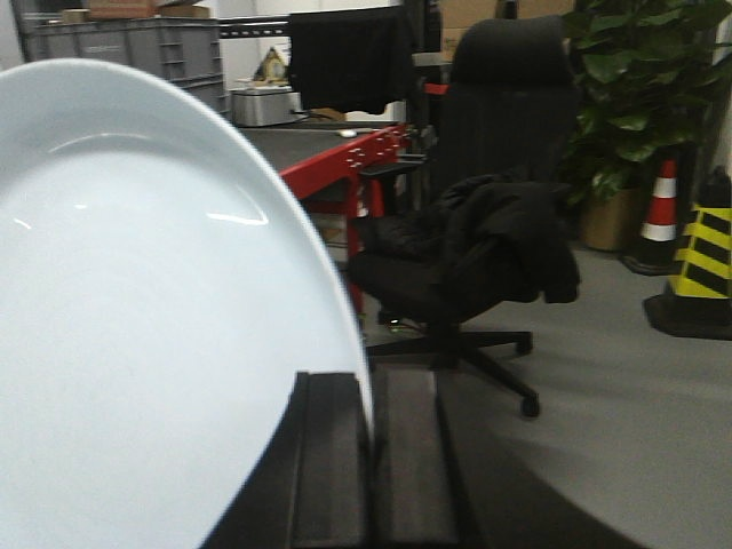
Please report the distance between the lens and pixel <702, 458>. The depth of pixel <702, 458> is 150.0 cm.
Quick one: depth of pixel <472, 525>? From the lens, pixel <472, 525> is about 7.2 cm away.
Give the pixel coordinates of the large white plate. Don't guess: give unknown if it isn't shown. <149, 333>
